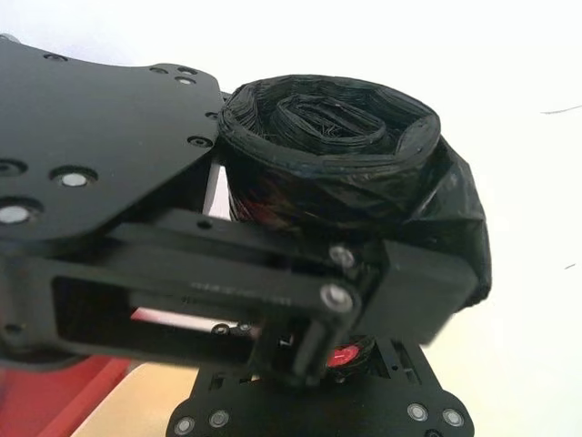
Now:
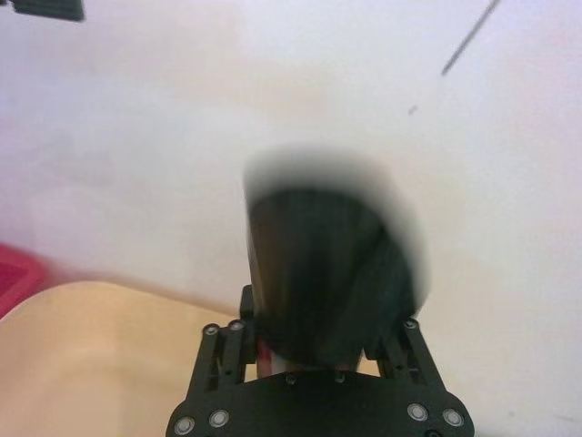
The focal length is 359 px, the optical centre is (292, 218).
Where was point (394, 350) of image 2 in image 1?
on the gripper
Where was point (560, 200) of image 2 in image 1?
out of view
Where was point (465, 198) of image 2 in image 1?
out of view
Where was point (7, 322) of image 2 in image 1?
[118, 389]
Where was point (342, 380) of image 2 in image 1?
on the gripper
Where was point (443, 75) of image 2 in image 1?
out of view
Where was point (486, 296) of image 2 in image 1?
out of view
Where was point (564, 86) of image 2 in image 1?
out of view
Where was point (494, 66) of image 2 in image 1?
out of view
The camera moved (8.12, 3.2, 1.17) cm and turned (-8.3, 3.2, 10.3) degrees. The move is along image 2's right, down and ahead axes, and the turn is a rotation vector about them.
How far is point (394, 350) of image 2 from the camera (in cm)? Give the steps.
In image 1: it moves with the camera, so can't triangulate
Depth by eye ~ 13.7 cm
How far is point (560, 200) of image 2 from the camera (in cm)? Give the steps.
In image 1: out of view, so can't triangulate
Depth by eye ~ 20.3 cm
